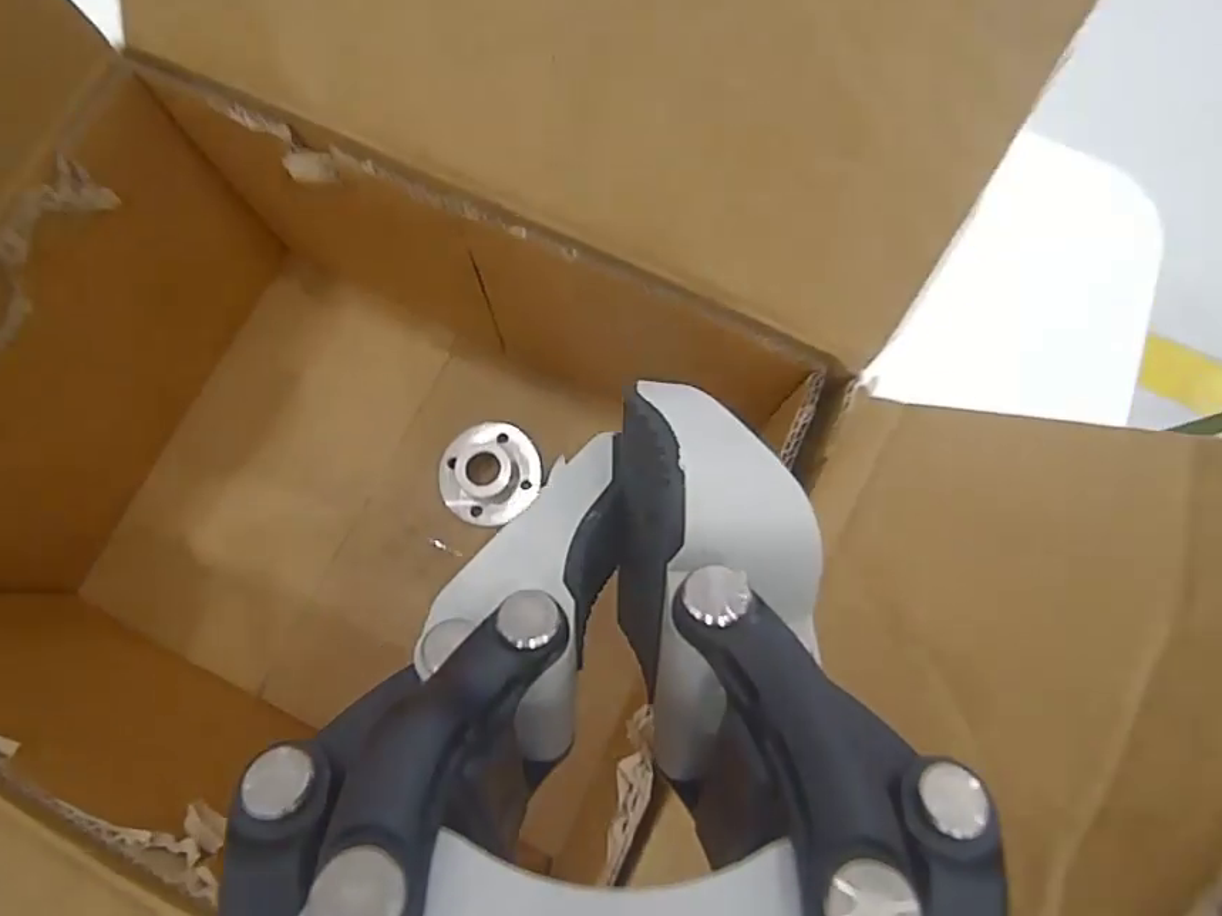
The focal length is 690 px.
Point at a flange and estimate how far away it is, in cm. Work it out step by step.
Pixel: (485, 471)
Opposite edges: (446, 508), (530, 441)
Size in the image = √((530 − 446)² + (508 − 441)²) = 107 px
Real size ≈ 5.7 cm
Depth = focal length × real size / size in the image = 690 × 5.7 / 107 = 36.8 cm
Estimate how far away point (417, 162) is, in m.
0.24
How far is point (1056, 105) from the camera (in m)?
1.18
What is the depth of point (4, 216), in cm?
23.7
